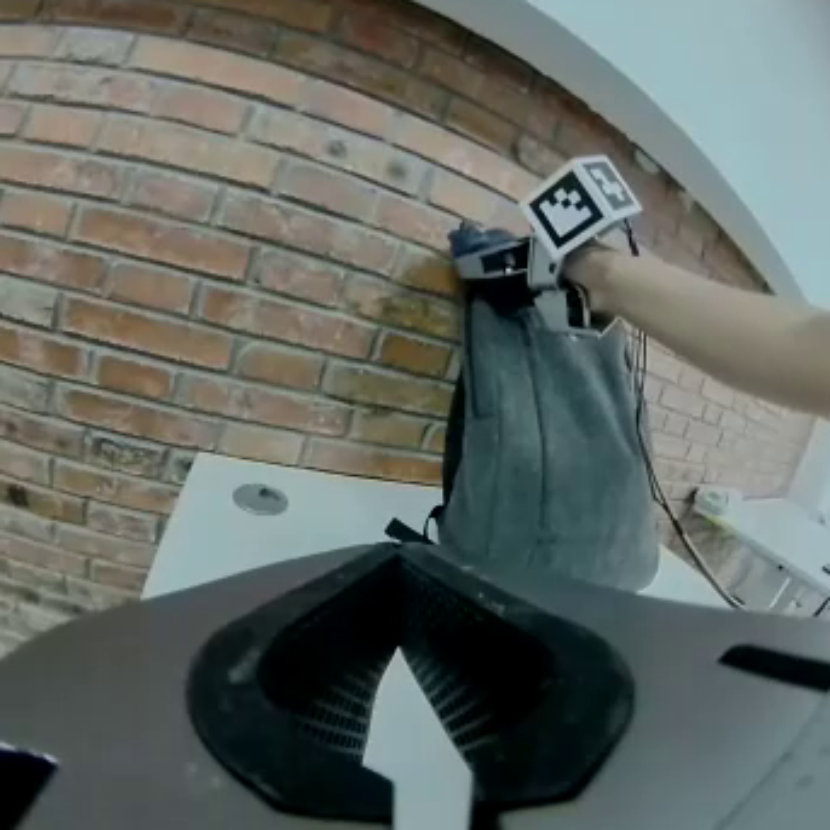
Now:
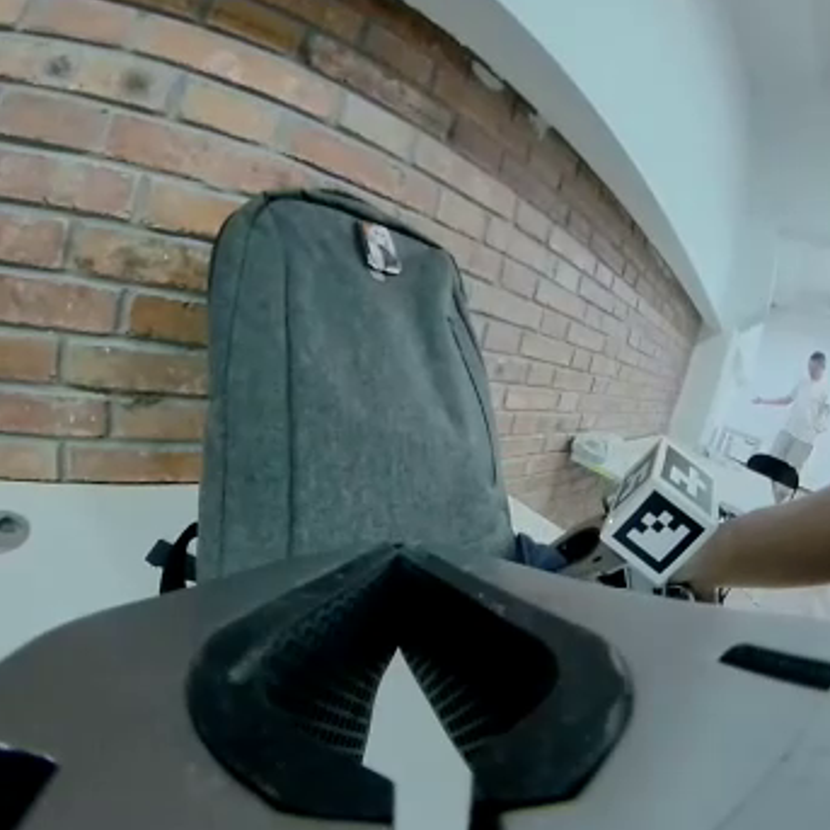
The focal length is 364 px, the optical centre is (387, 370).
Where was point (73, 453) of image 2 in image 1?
[315, 446]
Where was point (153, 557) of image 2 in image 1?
[390, 531]
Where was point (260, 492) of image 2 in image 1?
[523, 480]
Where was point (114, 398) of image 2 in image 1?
[357, 408]
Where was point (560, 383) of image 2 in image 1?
[691, 434]
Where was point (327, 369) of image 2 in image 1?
[558, 405]
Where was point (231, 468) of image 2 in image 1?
[503, 463]
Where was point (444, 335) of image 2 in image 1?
[622, 386]
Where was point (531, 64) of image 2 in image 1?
[686, 158]
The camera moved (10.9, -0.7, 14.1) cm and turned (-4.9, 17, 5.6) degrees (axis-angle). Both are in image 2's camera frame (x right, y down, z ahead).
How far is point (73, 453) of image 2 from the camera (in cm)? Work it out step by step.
In image 1: (315, 446)
Lens distortion: too large to triangulate
Estimated depth ≈ 32.6 cm
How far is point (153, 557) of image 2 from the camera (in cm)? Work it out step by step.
In image 1: (390, 531)
Lens distortion: too large to triangulate
Estimated depth ≈ 27.7 cm
